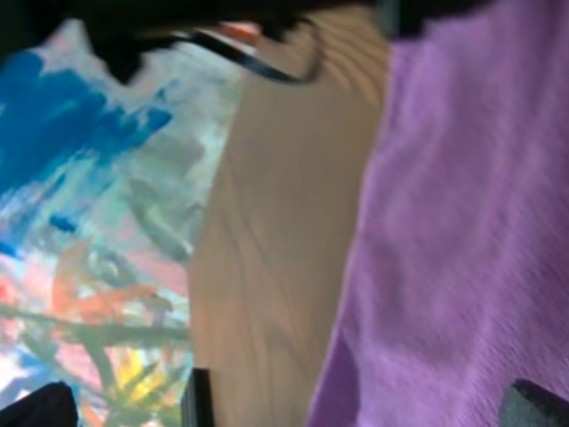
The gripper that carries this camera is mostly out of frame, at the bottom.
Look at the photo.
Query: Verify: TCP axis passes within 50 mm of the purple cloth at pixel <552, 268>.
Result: no
